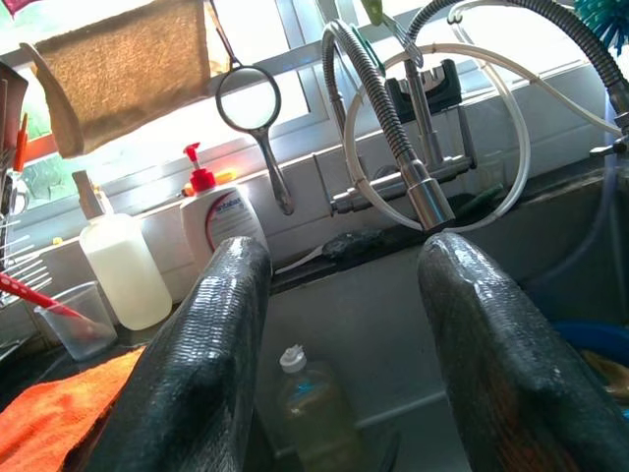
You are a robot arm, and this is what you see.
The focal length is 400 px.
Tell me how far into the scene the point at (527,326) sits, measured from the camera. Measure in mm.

62 mm

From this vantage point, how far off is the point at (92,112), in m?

0.464 m

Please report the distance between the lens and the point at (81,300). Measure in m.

0.449 m

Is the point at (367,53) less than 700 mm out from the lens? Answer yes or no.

yes

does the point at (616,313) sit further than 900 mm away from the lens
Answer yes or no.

no

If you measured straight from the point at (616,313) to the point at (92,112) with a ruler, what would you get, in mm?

704 mm

